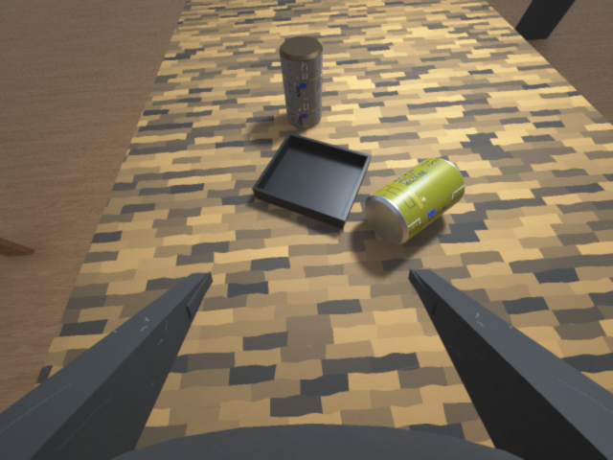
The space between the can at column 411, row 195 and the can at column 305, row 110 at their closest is 198 mm.
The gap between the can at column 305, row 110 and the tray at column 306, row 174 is 40 mm.
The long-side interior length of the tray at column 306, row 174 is 137 mm.
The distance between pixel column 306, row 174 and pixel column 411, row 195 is 172 mm.
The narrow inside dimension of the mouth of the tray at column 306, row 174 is 120 mm.
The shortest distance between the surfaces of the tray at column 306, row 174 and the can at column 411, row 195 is 18 mm.
